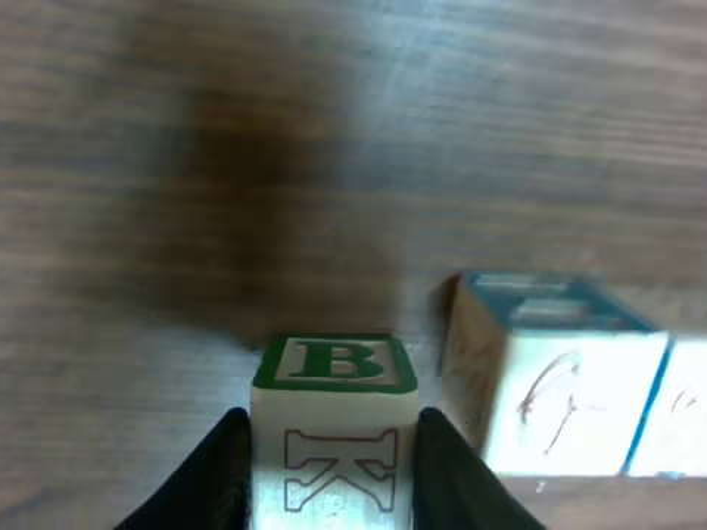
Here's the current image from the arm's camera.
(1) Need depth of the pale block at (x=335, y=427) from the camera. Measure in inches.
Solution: That's 3.2 in.
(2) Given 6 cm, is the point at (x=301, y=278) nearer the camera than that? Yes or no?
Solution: no
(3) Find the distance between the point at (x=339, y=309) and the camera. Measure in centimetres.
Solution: 10.9 cm from the camera.
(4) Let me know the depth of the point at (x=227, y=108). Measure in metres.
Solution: Roughly 0.092 m from the viewpoint.
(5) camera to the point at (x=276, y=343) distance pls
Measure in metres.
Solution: 0.104 m.
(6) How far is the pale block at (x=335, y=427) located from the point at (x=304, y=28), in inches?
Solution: Close to 2.9 in.
